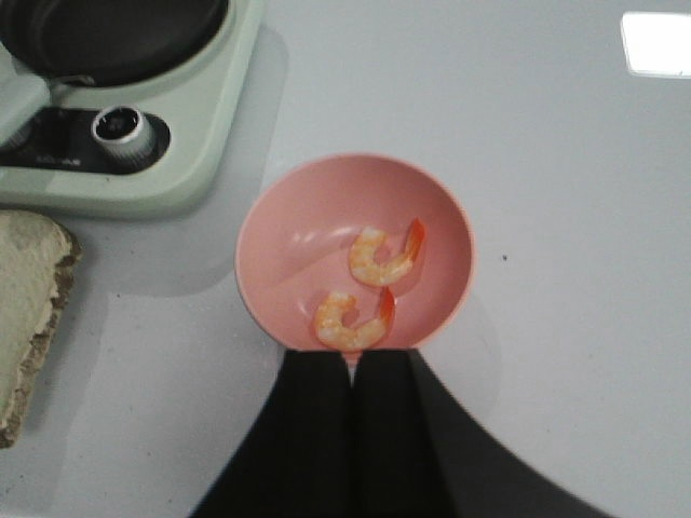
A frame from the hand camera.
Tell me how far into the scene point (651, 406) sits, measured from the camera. 30.8 centimetres.
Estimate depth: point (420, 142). 40.4 centimetres.
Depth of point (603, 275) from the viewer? 34.6 centimetres.
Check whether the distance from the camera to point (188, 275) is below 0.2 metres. No.
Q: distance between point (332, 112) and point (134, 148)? 16.0 centimetres.
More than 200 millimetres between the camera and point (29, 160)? Yes.
